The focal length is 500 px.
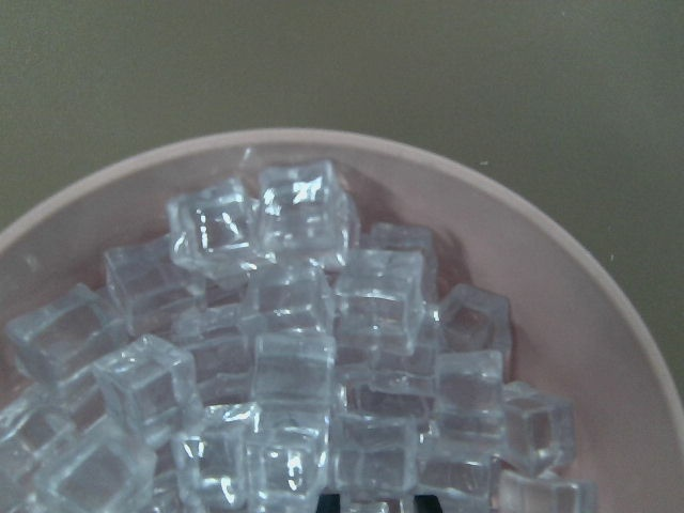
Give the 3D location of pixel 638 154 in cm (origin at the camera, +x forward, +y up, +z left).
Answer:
(22.1, 4.7, -13.2)

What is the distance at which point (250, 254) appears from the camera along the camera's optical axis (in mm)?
144

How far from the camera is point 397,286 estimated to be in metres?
0.147

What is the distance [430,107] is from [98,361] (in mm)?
167

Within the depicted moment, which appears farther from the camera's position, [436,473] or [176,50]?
[176,50]

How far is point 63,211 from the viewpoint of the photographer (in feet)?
0.439

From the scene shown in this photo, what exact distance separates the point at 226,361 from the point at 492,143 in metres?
0.149

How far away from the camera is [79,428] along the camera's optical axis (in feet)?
0.472

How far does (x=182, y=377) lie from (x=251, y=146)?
0.237ft

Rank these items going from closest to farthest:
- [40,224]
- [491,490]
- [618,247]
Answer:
[40,224] < [491,490] < [618,247]

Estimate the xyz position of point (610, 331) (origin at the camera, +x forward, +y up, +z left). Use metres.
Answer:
(0.141, -0.021, -0.076)

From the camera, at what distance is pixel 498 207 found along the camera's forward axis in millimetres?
134

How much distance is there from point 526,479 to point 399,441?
1.64 inches

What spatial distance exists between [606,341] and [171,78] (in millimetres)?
203

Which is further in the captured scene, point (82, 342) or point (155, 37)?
point (155, 37)

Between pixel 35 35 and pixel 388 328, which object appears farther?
pixel 35 35

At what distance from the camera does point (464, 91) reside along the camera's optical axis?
0.223 meters

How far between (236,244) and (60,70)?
0.152 meters

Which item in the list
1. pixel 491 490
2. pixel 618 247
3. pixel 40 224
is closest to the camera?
pixel 40 224

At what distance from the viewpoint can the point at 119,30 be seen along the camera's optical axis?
22.6 cm

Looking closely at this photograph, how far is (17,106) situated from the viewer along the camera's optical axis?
0.224 meters

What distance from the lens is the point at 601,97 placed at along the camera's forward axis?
0.223 meters

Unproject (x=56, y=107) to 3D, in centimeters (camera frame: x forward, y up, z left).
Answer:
(22.4, 6.9, 12.9)
